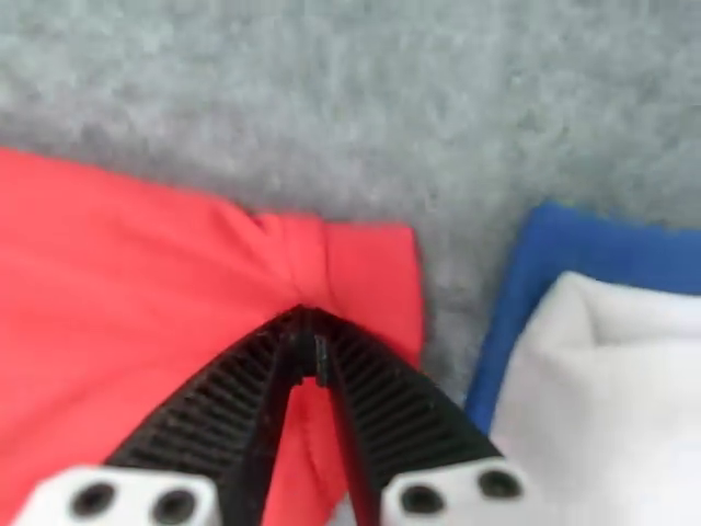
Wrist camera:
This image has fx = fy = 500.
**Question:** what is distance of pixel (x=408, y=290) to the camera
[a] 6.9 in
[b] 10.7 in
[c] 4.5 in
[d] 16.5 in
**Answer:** [c] 4.5 in

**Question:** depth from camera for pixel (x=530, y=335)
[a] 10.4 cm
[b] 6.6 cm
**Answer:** [a] 10.4 cm

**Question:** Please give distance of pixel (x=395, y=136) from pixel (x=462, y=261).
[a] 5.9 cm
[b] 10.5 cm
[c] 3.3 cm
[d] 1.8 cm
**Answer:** [c] 3.3 cm

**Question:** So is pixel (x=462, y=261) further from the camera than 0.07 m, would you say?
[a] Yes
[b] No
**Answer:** [a] Yes

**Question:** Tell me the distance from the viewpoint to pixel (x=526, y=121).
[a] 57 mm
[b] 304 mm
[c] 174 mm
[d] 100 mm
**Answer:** [d] 100 mm

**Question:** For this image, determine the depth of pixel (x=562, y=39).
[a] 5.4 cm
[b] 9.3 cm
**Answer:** [b] 9.3 cm

